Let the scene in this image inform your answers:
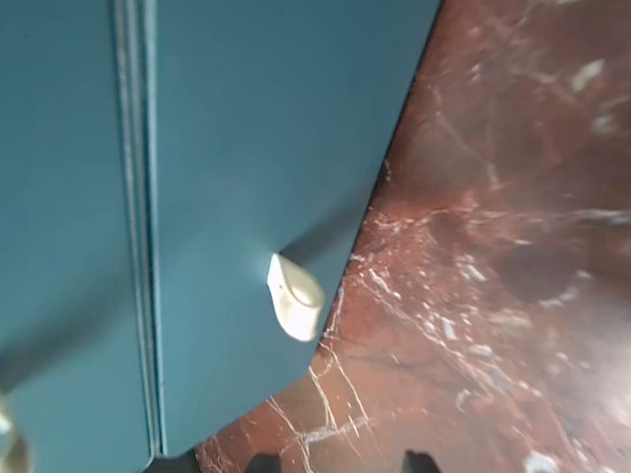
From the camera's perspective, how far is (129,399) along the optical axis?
143mm

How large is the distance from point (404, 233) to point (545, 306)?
0.05 metres

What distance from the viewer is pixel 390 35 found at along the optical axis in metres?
0.11

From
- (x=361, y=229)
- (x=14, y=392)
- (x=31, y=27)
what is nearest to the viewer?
(x=31, y=27)

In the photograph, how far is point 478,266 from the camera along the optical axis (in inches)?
5.02

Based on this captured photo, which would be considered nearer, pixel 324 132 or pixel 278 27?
pixel 278 27

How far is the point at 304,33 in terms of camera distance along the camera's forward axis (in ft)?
0.30

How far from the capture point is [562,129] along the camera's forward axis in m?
0.10

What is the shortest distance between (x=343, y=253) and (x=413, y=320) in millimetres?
33

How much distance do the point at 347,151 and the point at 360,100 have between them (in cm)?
1.5

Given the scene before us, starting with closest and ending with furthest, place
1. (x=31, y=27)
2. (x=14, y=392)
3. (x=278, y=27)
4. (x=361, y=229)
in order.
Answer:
(x=31, y=27) → (x=278, y=27) → (x=14, y=392) → (x=361, y=229)

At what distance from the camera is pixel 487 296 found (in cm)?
12.9

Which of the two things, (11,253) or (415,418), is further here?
(415,418)

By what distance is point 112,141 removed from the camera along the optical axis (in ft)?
0.28

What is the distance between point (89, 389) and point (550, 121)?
5.25 inches

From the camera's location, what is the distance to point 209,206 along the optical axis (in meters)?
0.11

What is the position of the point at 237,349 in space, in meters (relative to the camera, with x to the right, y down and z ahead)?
(-0.027, 0.037, 0.162)

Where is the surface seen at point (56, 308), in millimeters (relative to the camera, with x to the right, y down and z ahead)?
(-56, 14, 102)

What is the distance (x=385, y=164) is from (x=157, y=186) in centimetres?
7.7

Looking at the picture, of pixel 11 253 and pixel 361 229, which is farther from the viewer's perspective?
pixel 361 229

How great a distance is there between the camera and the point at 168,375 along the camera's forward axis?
14.5 cm

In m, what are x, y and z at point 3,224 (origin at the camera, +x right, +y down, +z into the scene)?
(-0.055, -0.002, 0.082)

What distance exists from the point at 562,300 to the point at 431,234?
41 millimetres
